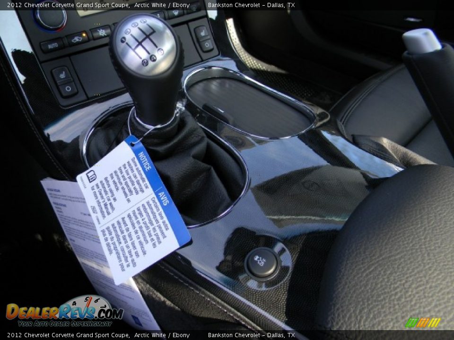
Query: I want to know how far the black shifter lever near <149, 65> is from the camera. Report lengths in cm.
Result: 49.8 cm
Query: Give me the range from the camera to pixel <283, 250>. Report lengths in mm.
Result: 525 mm
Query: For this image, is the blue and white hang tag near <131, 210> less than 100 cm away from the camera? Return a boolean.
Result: True
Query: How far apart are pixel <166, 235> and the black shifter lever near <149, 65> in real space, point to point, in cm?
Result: 13.0 cm
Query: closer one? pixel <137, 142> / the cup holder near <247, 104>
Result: Pixel <137, 142>
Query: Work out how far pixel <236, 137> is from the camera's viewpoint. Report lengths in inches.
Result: 24.6 in
